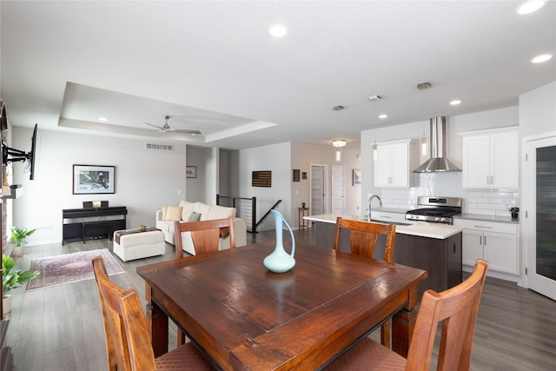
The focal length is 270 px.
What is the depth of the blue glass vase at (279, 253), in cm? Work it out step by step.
Opposite edges: (281, 214), (272, 272)
Physical size ~ 34.0 cm
Size in pixels = sqrt((281 - 272)**2 + (272 - 214)**2) = 59 px
Depth = focal length * physical size / size in pixels = 270 * 34.0 / 59 = 155.6 cm
